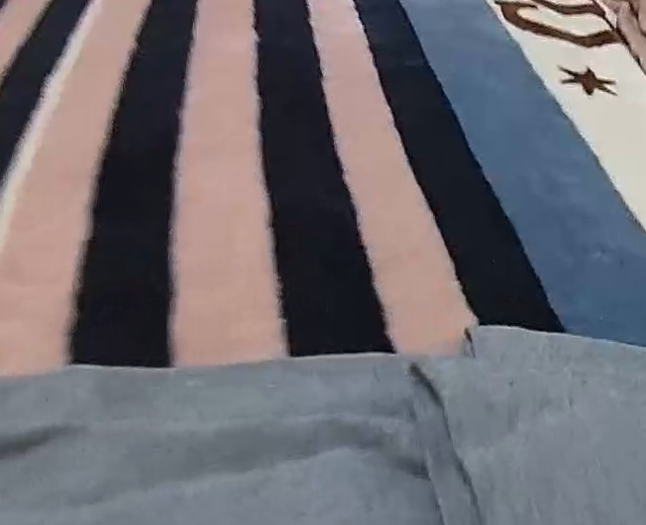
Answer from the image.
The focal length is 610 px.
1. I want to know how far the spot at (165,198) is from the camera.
21.9cm
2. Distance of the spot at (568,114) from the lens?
30.1cm
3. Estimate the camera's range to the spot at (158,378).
15.8cm
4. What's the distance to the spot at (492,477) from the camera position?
13.3cm
